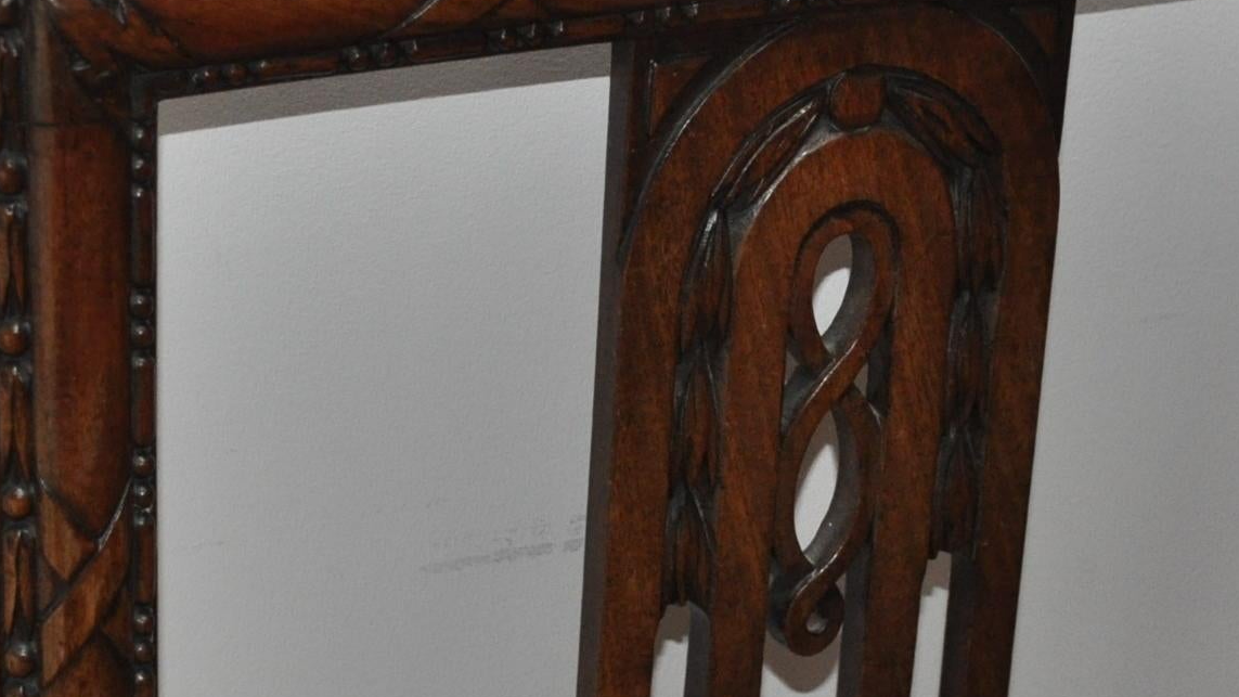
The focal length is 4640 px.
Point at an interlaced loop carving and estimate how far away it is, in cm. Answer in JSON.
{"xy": [836, 410], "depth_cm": 127.9}
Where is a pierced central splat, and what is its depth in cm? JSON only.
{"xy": [713, 466], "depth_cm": 126.2}
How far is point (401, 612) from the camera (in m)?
1.31
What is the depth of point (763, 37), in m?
1.22
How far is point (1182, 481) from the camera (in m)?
1.43
